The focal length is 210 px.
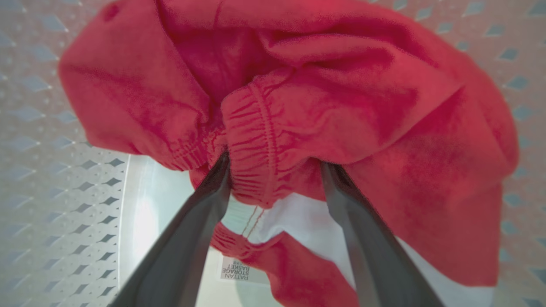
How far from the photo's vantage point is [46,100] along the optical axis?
73 millimetres

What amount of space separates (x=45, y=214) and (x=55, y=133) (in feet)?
0.112

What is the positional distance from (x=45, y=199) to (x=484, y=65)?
201mm

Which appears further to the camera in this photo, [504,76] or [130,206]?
[130,206]

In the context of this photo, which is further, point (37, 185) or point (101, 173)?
point (101, 173)

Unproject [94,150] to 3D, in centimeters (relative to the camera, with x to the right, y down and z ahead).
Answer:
(-8.6, -0.2, 10.0)

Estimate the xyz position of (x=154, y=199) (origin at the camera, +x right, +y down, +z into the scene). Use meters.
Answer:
(-0.075, 0.029, 0.134)

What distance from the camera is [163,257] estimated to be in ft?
0.191

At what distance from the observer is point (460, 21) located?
0.280 ft

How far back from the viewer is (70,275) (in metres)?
0.097

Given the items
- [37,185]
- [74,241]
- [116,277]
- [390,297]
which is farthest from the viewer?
[116,277]

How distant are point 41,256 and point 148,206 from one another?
0.178 ft

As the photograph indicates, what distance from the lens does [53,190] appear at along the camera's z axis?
84 millimetres

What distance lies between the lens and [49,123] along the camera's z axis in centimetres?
7.6

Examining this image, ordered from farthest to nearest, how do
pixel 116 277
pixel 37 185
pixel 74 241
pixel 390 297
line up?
pixel 116 277 → pixel 74 241 → pixel 37 185 → pixel 390 297

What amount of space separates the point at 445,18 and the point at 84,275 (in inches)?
8.35

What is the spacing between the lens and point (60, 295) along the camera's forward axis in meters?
0.093

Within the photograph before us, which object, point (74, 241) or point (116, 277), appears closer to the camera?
point (74, 241)

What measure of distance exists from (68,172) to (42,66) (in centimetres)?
4.5

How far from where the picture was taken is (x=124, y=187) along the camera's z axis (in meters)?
0.122

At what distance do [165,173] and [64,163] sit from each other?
51mm

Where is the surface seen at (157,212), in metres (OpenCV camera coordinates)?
(-0.073, 0.037, 0.135)

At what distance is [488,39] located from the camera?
0.085 metres
